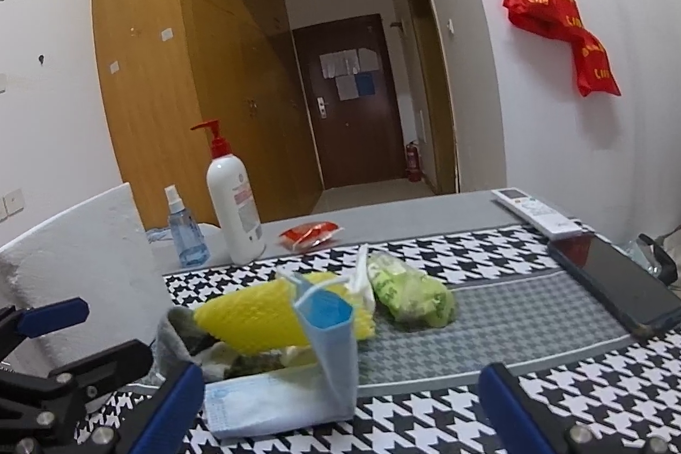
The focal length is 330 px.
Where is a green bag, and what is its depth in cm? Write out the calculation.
Position in the image: (410, 294)
Opposite edges: (393, 321), (420, 270)
Apparent span = √((420 − 393)² + (321 − 270)²) = 58 px
Real span ≈ 4.5 cm
Depth = focal length × real span / apparent span = 330 × 4.5 / 58 = 25.6 cm
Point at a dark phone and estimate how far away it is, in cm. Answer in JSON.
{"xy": [614, 280], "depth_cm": 22.3}
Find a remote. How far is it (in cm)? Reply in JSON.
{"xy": [539, 216], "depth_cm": 35.7}
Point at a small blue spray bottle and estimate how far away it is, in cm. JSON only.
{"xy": [185, 238], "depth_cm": 46.2}
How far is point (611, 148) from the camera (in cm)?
104.5
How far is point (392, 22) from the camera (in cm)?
294.6
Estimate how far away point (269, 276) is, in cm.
39.0
